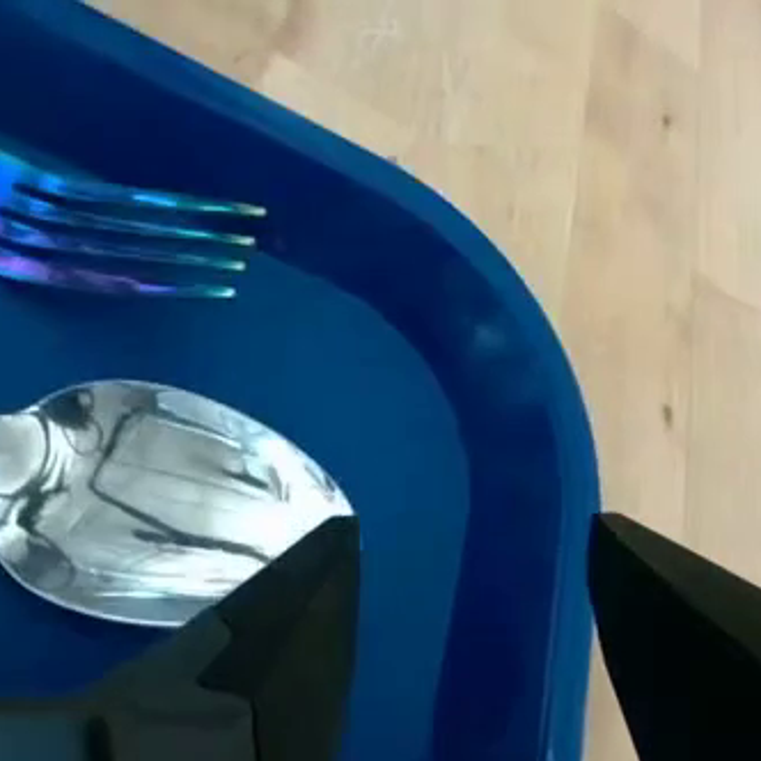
In the tool frame, what is the left/right and up/down move toward the fork tines @ (145,232)?
Answer: 58 millimeters to the left, then 39 millimeters up
Where's the spoon bowl @ (159,498) relative to the claw, left or right?
Answer: left
Tell me whether the jaws would still fall short of the fork tines @ (145,232) once pushed 90 millimeters along their axis. (yes/no)
Answer: no
What's the along-axis gap between the gripper tips and the spoon bowl @ (159,498)?
Answer: 20 millimeters
